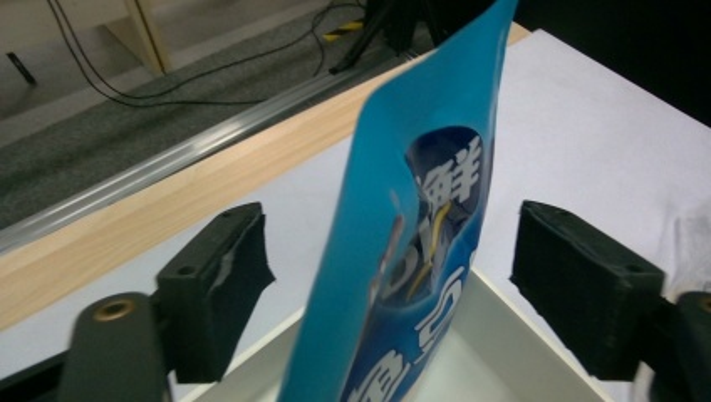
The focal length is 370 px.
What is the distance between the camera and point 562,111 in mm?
479

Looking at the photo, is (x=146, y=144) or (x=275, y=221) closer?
(x=275, y=221)

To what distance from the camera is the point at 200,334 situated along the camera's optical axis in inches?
2.69

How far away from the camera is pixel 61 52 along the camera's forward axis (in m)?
1.347

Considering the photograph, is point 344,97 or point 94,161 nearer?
point 344,97

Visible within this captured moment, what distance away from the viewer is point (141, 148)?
1.185 m

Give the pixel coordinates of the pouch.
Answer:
[420, 252]

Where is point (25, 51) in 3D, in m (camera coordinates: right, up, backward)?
(-1.208, 0.551, -1.325)

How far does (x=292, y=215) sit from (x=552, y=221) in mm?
279

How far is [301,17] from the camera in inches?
66.69

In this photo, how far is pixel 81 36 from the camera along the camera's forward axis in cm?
140.4

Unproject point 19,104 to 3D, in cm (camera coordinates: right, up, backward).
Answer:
(-112.4, 32.3, -120.7)

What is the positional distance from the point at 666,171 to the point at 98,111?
1.518 m

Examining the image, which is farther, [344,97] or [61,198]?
[61,198]

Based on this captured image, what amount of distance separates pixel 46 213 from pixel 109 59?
67.8cm

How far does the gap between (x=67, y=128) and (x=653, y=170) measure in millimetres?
1517

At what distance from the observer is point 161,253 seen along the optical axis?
31.2 cm

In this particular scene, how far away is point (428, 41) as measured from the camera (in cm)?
167.8
